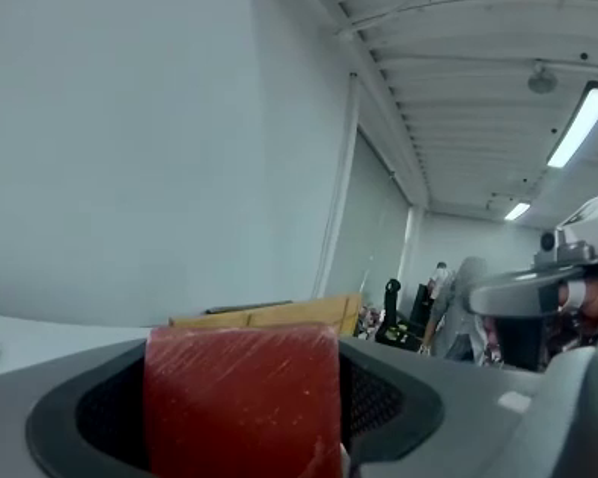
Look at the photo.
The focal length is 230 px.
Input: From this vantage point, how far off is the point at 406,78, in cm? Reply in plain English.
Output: Looking through the camera, the point at 406,78 is about 173.5 centimeters away.
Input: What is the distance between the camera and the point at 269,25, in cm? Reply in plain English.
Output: The point at 269,25 appears at a camera distance of 85.8 centimeters.
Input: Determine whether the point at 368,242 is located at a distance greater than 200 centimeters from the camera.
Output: yes
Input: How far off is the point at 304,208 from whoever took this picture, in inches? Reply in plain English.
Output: In this image, the depth of the point at 304,208 is roughly 51.4 inches.
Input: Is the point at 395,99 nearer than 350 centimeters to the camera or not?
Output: yes
